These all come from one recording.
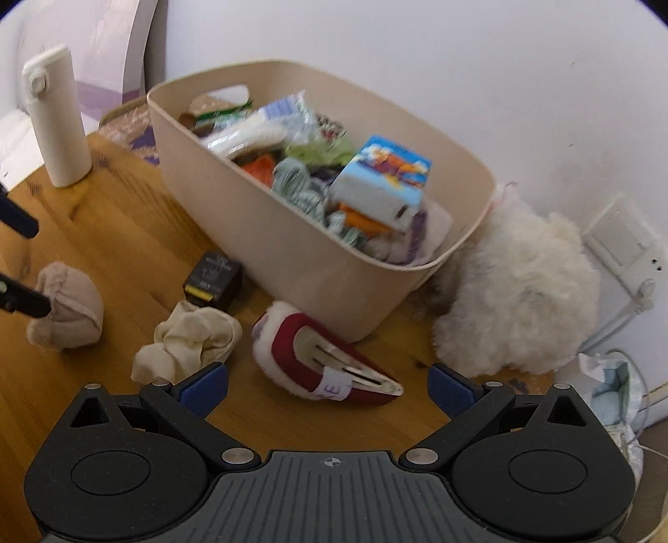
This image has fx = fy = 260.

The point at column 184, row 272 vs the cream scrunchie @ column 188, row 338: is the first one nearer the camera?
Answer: No
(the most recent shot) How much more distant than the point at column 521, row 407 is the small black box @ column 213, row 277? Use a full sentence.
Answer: Seen from the camera, the small black box @ column 213, row 277 lies further off than the point at column 521, row 407 by about 12.0 cm.
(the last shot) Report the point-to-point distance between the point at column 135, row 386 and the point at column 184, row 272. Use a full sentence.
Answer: Measured in 3D, the distance from the point at column 135, row 386 to the point at column 184, row 272 is 11.4 cm.
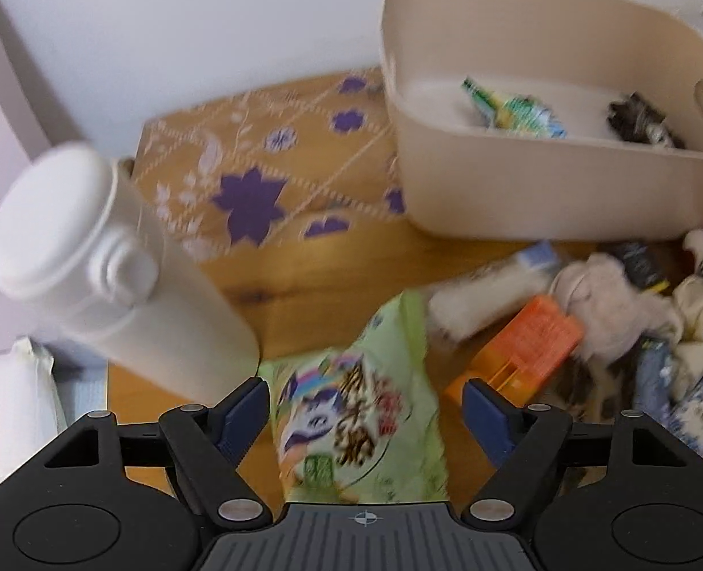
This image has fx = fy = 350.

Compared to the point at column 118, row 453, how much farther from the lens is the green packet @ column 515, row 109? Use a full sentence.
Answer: Along the optical axis, the green packet @ column 515, row 109 is offset behind the point at column 118, row 453 by 13.5 cm.
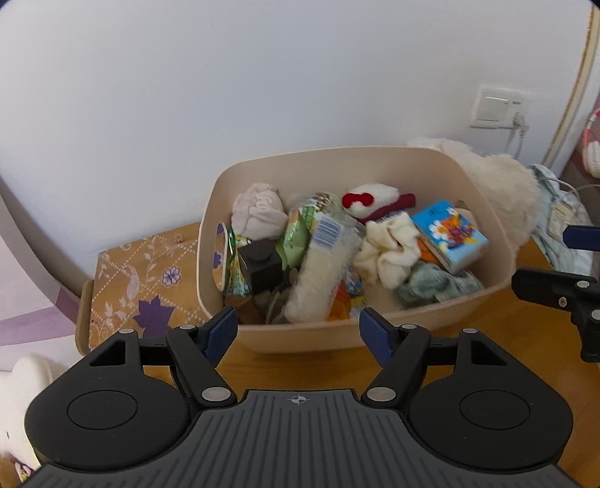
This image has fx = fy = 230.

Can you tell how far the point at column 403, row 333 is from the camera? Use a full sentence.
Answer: The z-distance from the camera to the point at column 403, row 333 is 9.1 cm.
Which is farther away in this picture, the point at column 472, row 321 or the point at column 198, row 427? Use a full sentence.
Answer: Of the two, the point at column 472, row 321 and the point at column 198, row 427, the farther is the point at column 472, row 321.
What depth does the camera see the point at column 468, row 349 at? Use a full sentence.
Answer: Looking through the camera, the point at column 468, row 349 is about 6.6 cm away.
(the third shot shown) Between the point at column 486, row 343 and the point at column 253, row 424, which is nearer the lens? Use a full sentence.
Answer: Comparing the point at column 253, row 424 and the point at column 486, row 343, the smaller distance from the camera belongs to the point at column 253, row 424.
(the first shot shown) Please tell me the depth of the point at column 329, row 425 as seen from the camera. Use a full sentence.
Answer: From the lens, the point at column 329, row 425 is about 15.8 cm away.
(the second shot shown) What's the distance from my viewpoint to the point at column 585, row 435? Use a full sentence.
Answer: The depth of the point at column 585, row 435 is 7.3 cm.
